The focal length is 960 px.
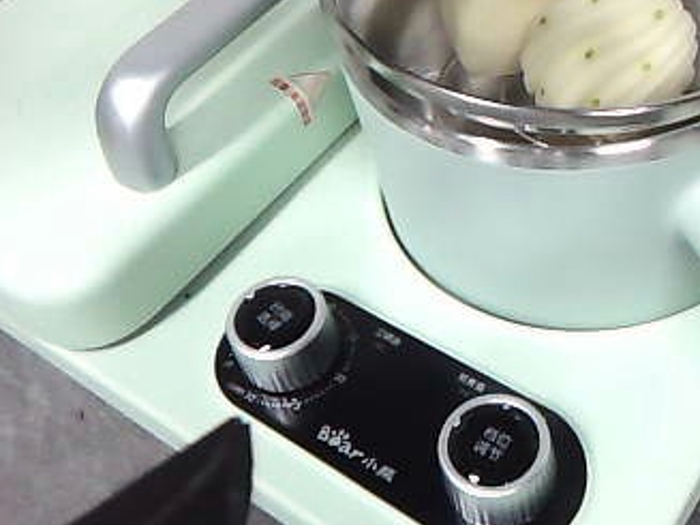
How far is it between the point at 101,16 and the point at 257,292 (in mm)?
164

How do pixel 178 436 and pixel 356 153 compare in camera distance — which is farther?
pixel 356 153

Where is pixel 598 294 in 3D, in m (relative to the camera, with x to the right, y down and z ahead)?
(0.078, 0.010, 0.297)

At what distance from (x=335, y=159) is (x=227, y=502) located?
275 mm

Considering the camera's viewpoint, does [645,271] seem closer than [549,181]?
No

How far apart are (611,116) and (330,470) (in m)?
0.138

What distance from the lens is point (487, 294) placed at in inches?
12.46

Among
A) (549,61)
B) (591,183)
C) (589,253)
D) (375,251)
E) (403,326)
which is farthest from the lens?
(375,251)

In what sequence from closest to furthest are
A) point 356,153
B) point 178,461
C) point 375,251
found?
point 178,461 → point 375,251 → point 356,153

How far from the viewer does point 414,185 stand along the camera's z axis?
29.7 centimetres

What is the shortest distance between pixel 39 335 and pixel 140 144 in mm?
75

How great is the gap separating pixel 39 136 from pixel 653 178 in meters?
0.230

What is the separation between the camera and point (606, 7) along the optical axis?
299 millimetres

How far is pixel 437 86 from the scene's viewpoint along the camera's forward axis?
257 millimetres

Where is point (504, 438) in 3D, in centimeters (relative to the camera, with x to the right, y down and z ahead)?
(4.4, 5.0, 27.4)

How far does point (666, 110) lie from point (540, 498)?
0.374 feet

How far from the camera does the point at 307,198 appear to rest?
1.223 feet

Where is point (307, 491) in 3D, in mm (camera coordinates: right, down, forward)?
(-12, 69, 299)

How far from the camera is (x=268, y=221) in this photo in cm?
37.0

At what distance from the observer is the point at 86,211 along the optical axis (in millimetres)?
345

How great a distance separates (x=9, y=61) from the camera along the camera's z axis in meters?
0.409

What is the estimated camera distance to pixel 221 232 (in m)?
0.356

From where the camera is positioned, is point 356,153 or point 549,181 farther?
point 356,153
